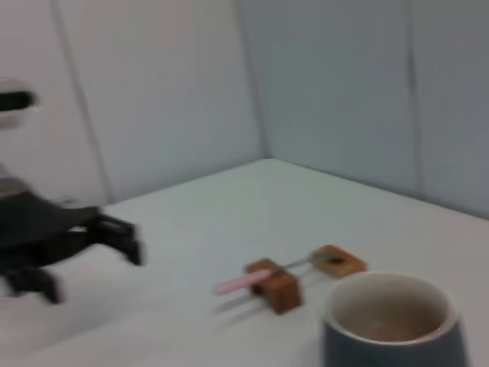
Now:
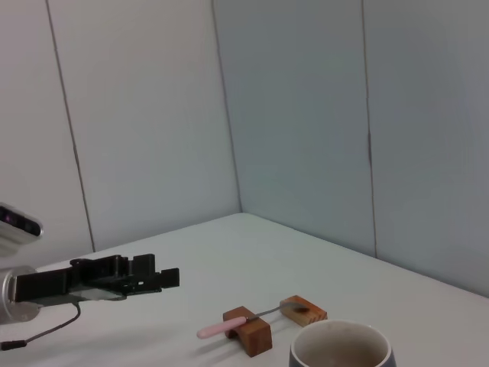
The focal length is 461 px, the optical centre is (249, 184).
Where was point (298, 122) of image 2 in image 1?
[326, 49]
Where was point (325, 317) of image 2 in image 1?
[365, 269]
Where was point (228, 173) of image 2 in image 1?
[250, 117]
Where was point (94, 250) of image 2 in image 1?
[110, 201]
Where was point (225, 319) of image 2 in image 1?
[248, 272]
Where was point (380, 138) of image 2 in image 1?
[426, 56]
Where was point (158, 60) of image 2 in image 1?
out of view
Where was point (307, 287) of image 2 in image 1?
[341, 234]
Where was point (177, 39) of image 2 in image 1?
out of view
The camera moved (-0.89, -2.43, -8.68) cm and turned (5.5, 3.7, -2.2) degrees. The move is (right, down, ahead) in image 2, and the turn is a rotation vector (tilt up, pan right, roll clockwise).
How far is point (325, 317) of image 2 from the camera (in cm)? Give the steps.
Match in image 1: (365, 269)
Lens distortion: small
With the camera's turn undone = (365, 269) rotated by (-5.5, -3.7, 2.2) degrees = (332, 318)
Parallax in x = 332 - 325 = 7 px, too small to triangulate
Depth by eye ≈ 56.4 cm
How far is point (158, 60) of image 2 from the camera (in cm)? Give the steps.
Match in image 1: out of view, so can't triangulate
Depth by eye ≈ 95.2 cm
